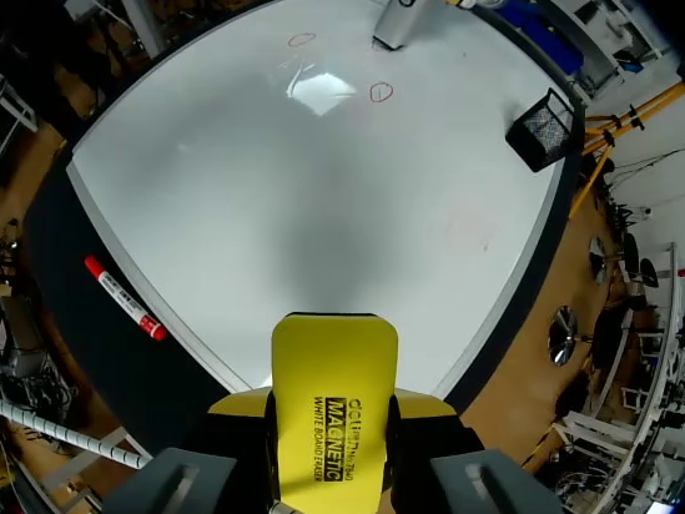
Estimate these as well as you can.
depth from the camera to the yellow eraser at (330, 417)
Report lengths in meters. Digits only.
0.087

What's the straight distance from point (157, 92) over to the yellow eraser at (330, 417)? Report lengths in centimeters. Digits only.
41.6

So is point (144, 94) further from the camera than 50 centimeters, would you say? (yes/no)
no

